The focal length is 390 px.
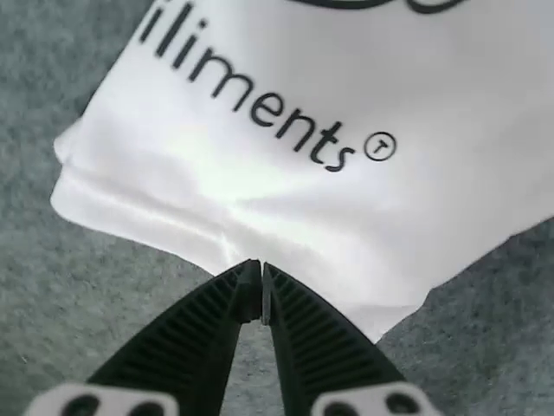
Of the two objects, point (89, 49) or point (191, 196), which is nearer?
point (89, 49)

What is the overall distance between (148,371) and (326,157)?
4.41 inches

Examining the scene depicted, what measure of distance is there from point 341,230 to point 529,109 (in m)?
0.091

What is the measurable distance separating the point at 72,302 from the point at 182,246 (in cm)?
7.2

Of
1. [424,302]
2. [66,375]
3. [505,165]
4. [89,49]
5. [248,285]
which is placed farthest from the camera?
[66,375]

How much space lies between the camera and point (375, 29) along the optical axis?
0.144 metres

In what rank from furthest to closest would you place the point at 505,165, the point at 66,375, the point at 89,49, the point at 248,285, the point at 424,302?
the point at 66,375
the point at 424,302
the point at 505,165
the point at 89,49
the point at 248,285

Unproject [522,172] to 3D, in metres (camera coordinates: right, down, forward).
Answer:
(0.103, -0.016, 0.170)

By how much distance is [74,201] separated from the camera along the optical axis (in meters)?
0.178

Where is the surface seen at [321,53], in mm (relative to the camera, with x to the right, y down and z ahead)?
(14, -59, 149)

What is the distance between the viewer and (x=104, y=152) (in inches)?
6.58

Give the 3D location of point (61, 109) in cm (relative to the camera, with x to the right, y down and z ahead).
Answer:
(-9.1, -4.0, 15.9)

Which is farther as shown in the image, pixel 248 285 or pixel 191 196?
pixel 191 196

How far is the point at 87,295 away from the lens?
205 mm

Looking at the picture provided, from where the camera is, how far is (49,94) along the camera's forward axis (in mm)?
157

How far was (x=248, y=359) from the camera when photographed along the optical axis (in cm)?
22.6

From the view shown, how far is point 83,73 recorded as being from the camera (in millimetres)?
153

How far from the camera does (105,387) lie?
7.6 cm

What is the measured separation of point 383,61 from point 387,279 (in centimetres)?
10.4

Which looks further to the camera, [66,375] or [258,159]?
[66,375]

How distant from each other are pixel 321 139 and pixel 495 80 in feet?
0.231

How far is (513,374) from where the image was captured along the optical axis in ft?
0.751

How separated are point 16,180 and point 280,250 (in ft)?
0.401
